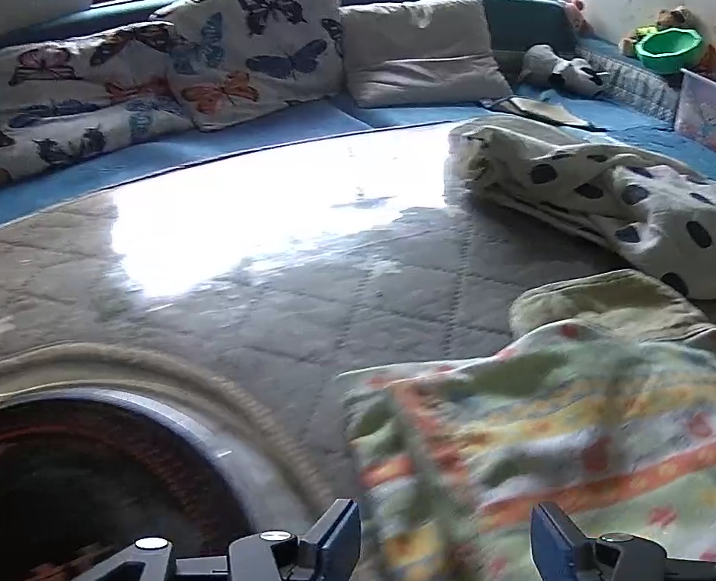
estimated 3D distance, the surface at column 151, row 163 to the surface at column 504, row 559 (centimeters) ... 134.9
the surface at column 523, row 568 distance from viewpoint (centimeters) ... 17.1
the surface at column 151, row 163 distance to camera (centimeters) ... 132.7
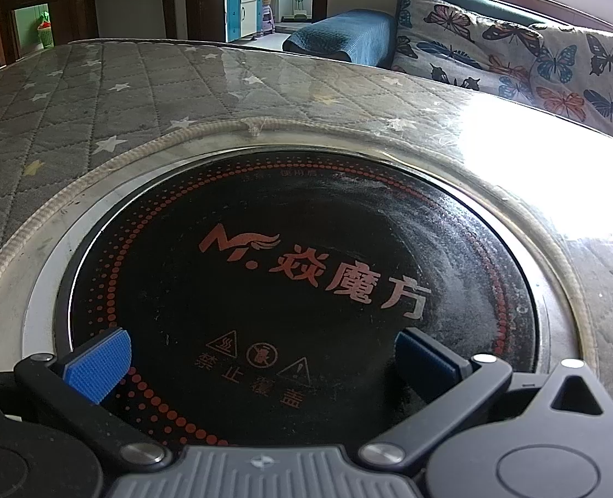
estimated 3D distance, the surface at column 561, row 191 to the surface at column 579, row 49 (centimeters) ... 153.6
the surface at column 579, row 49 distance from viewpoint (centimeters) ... 122.7
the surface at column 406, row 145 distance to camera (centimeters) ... 28.9
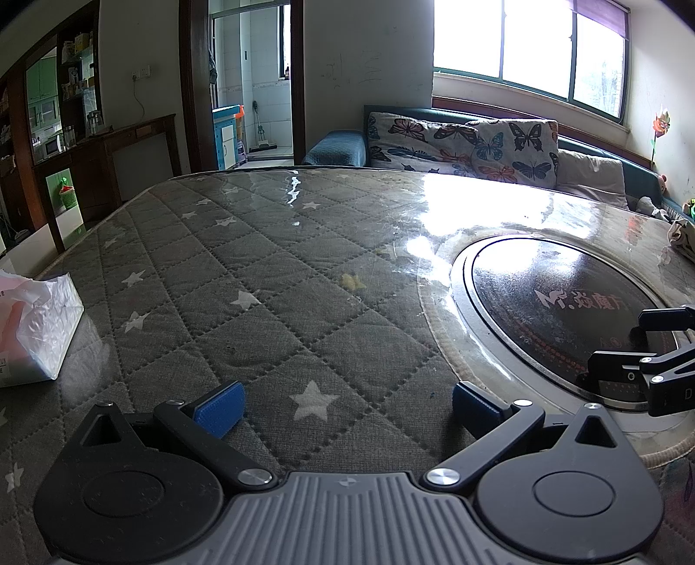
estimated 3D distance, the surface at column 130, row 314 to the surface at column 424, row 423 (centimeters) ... 23.0
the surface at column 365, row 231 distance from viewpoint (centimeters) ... 32.3
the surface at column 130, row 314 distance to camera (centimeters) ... 21.7
